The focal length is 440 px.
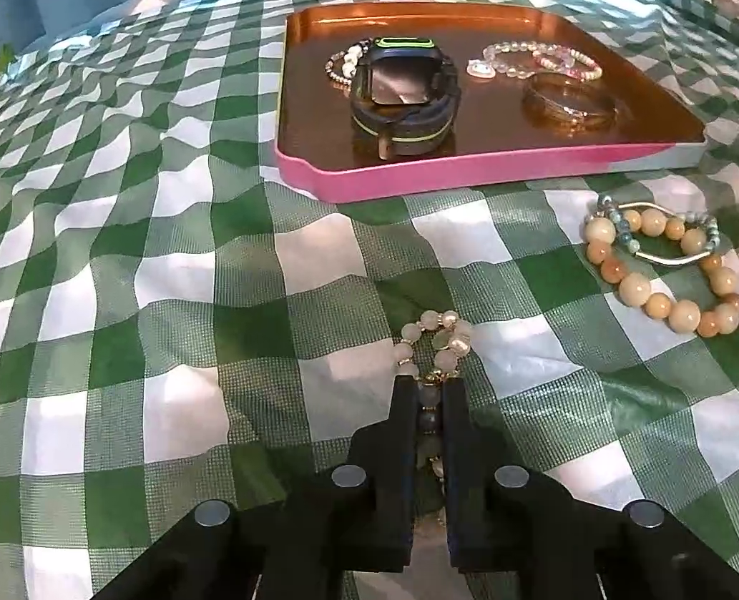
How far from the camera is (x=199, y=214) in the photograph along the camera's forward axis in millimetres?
181

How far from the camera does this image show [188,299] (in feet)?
0.502

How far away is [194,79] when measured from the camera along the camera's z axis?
274mm

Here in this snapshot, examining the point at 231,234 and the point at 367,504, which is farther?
the point at 231,234

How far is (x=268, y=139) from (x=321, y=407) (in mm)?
149

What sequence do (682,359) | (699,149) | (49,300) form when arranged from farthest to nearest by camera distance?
(699,149) → (49,300) → (682,359)

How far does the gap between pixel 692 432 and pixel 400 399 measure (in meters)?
0.102

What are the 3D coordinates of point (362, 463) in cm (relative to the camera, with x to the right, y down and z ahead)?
(-0.2, 3.2, 8.2)

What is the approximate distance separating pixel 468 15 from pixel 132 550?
440 mm

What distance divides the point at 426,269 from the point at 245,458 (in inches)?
3.57

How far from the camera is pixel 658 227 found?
0.527ft

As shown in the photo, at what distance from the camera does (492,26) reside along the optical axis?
335 millimetres

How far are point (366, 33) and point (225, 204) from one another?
235 millimetres

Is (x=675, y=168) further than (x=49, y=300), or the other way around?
(x=675, y=168)

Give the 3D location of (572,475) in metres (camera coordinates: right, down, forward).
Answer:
(0.058, 0.053, 0.112)

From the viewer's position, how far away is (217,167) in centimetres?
19.9

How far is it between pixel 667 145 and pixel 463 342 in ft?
0.529

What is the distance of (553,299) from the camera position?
150 mm

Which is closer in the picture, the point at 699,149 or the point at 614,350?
the point at 614,350

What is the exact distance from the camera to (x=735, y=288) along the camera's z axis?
14.1cm

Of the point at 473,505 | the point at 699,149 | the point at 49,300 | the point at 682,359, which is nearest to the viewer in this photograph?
the point at 473,505

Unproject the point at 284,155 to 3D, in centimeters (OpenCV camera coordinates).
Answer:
(-3.8, -6.2, 18.3)

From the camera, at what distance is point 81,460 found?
119 millimetres
